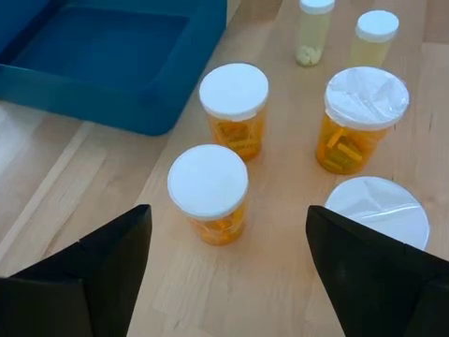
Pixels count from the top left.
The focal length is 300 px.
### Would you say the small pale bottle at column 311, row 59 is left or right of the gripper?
right

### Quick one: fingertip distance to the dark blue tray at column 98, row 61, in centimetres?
30.1 centimetres

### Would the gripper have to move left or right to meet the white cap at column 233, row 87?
right

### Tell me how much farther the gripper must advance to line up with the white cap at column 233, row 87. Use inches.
4.4 inches

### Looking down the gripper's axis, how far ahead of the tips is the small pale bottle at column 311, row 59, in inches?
8.3 inches

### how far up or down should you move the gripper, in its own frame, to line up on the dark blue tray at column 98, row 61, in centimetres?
up by 5.6 centimetres

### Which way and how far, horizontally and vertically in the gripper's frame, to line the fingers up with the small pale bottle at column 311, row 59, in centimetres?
right by 9.5 centimetres, up by 5.8 centimetres

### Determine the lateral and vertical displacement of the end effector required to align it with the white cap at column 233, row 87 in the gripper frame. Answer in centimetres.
right by 1.1 centimetres, up by 3.9 centimetres

